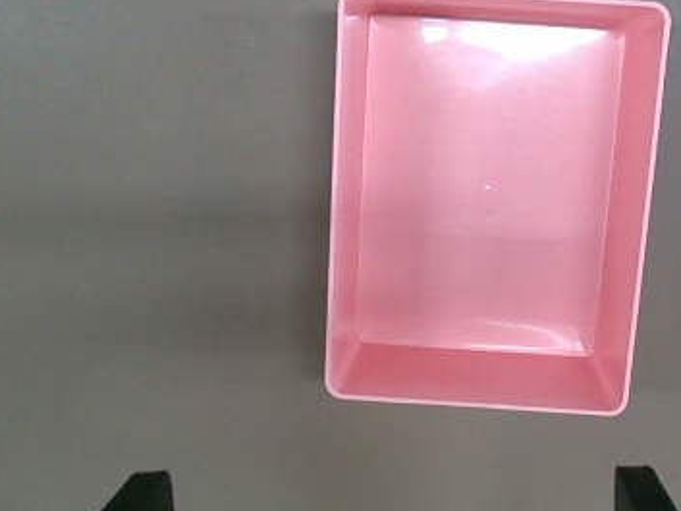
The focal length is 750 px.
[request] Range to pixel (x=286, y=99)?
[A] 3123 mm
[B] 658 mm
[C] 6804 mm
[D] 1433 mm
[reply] [B]
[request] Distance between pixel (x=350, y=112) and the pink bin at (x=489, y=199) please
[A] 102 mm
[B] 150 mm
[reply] [B]
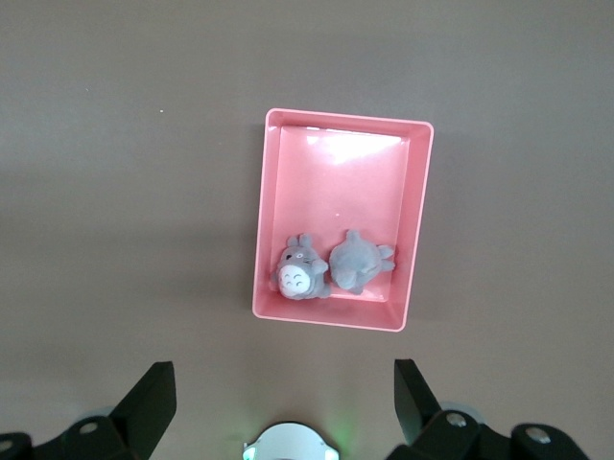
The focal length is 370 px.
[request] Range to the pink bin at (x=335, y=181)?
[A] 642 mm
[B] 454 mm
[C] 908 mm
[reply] [A]
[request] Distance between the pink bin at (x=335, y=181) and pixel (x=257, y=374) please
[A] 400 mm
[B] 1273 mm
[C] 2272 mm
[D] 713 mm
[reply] [A]
